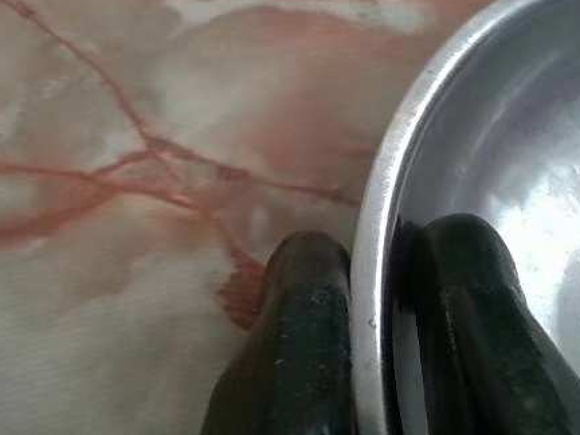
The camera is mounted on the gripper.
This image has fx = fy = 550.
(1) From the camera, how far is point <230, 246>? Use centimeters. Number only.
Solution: 11.6
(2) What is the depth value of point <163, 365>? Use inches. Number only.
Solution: 3.8
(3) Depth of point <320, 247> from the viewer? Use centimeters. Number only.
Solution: 8.3
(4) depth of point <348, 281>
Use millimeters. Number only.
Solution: 78
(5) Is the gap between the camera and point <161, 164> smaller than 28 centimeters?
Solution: Yes.
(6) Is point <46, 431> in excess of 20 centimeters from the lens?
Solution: No.
